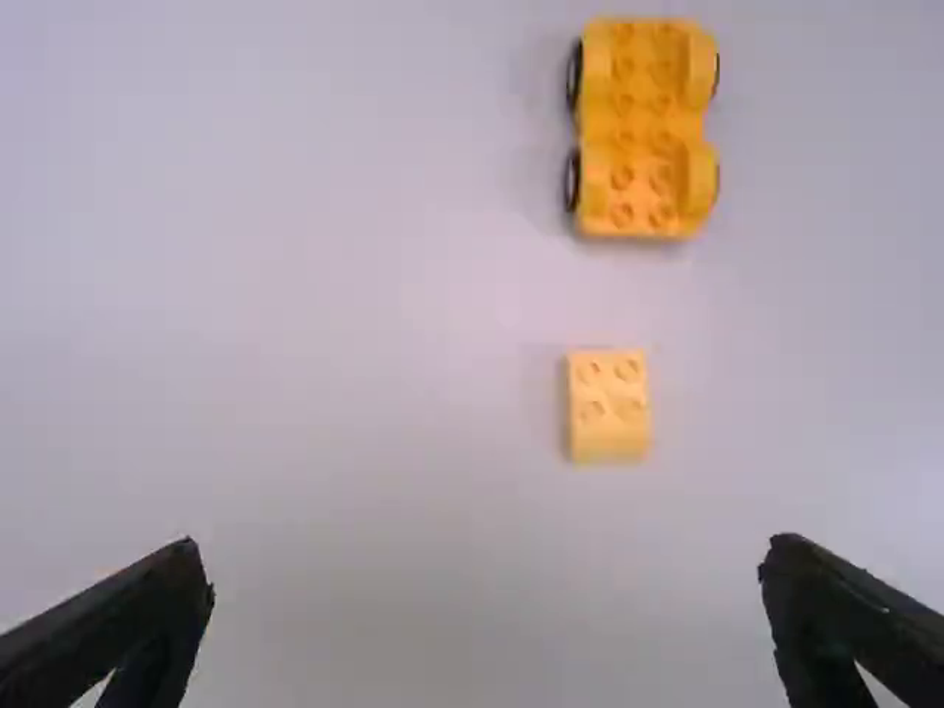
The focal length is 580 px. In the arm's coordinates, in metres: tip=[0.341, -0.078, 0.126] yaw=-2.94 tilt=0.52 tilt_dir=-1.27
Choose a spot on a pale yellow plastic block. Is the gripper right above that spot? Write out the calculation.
Pale yellow plastic block: at (608, 390)
Where the gripper would land: (508, 461)
Gap right in the picture: about 0.043 m
Gap up in the picture: about 0.030 m
Picture right, in the arm's axes = (cos(yaw), sin(yaw)) = (cos(-2.94), sin(-2.94)) = (-0.980, -0.200)
Picture up, in the arm's axes = (-sin(yaw), cos(yaw)) = (0.200, -0.980)
Move = gap right * picture right + gap up * picture up = 0.043 * (-0.980, -0.200) + 0.030 * (0.200, -0.980) = (-0.036, -0.038) m
Target = tip + move = (0.341, -0.078) + (-0.036, -0.038) = (0.305, -0.116) m
Distance to move = sqrt((-0.036)^2 + (-0.038)^2) = 0.052 m
Lined up (within 0.02 m)? 0.052 >= 0.02, so no
